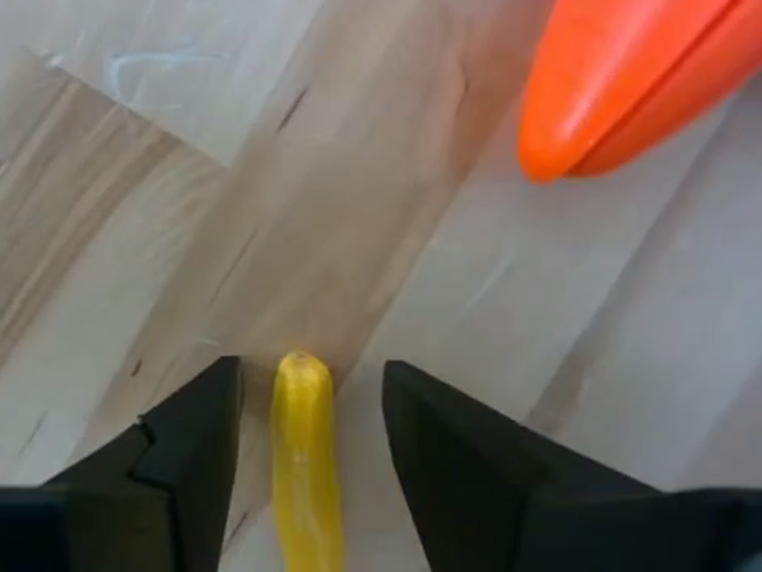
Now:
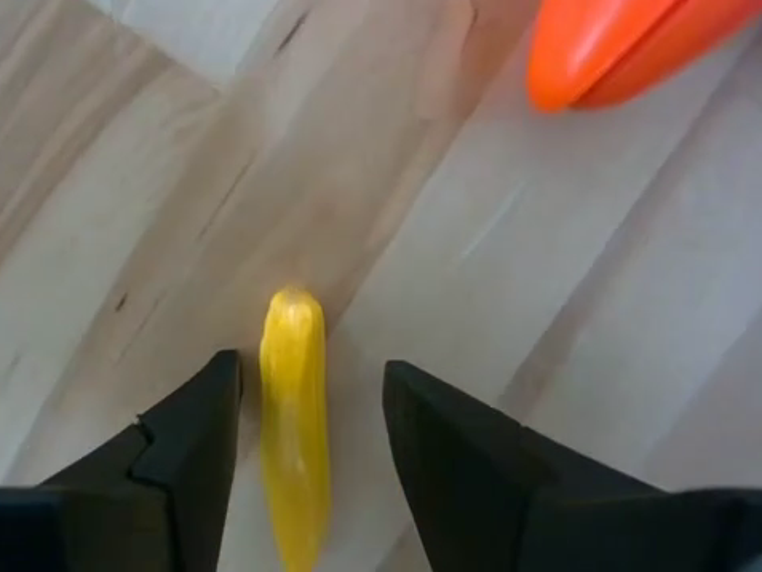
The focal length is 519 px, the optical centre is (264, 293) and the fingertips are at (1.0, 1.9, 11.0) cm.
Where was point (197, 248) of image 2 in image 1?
[207, 314]
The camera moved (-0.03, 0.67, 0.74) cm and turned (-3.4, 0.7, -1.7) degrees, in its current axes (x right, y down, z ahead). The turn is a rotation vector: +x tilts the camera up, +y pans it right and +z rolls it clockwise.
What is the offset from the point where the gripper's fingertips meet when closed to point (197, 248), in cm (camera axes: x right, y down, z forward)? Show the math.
Match in image 1: (207, 314)
Lens distortion: small
Without the rotation = (207, 314) rotated by (3.4, -0.7, 1.7) degrees = (200, 281)
Disparity in y = 281 − 248 = 33 px
Pixels from centre = 281 − 293 = -12 px
Depth = (focal length × move down − pixels from centre × move ahead) ÷ disparity = (519 × 0.67 − (-12) × 0.74) ÷ 33 = (347.73 − (-8.88)) ÷ 33 = 356.61 ÷ 33 = 10.8 cm
Right of the camera = (x − centre x) × depth ÷ focal length = (197 − 264) × 10.8 ÷ 519 = -1.4 cm
Down from the camera = (y − centre y) × depth ÷ focal length = (248 − 293) × 10.8 ÷ 519 = -0.9 cm
Offset = (right, down, depth) − fingertips = (-1.4, -0.9, 10.8) − (1.0, 1.9, 11.0) = (-2.4, -2.8, -0.2) cm
Between the fingers? no
